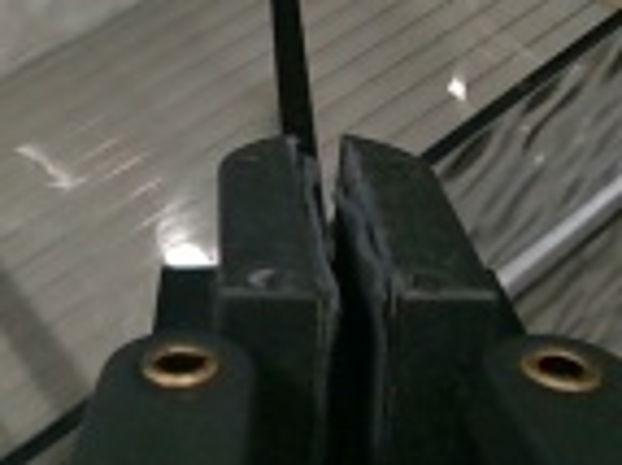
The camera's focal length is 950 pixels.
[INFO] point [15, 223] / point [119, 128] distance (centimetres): 4.3
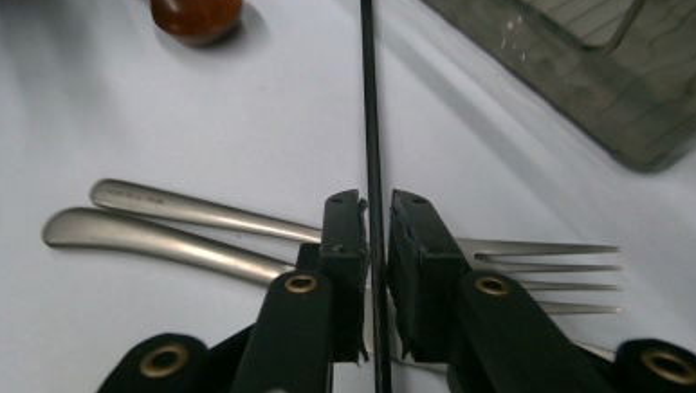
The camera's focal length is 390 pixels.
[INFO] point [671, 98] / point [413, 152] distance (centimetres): 7.9
